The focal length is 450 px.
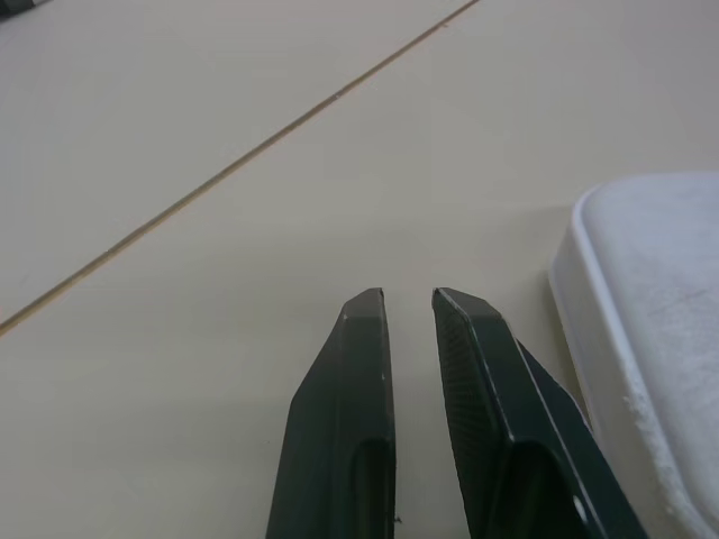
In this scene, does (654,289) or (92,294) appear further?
(92,294)

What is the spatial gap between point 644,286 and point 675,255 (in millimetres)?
12

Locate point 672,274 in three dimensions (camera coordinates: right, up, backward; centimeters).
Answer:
(6.1, -0.1, -8.6)

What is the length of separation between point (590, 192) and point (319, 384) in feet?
0.264

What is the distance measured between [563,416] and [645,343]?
0.030 meters

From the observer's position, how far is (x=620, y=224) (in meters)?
0.096

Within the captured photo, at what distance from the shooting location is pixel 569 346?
10.4cm

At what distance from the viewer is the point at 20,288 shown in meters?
0.133

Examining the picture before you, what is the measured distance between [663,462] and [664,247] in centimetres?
4.4

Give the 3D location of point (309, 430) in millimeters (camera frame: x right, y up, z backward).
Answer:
(-7, -22, -61)

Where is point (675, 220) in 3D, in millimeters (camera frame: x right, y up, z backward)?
(69, 11, -95)

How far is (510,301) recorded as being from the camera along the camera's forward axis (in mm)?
115

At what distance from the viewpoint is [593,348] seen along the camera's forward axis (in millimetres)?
90

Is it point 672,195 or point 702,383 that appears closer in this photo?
point 702,383

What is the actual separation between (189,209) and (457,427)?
11.5cm

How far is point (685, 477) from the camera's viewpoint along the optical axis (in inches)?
2.54

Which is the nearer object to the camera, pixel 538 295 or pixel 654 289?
pixel 654 289

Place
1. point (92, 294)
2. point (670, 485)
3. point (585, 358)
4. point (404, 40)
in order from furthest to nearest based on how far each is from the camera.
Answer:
point (404, 40) > point (92, 294) > point (585, 358) > point (670, 485)

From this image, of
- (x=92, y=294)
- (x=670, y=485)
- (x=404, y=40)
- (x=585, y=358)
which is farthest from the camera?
(x=404, y=40)

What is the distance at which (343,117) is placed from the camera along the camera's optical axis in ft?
0.568

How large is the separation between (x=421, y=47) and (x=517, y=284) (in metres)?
0.139

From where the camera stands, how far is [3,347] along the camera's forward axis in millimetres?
123

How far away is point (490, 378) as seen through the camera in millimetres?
63
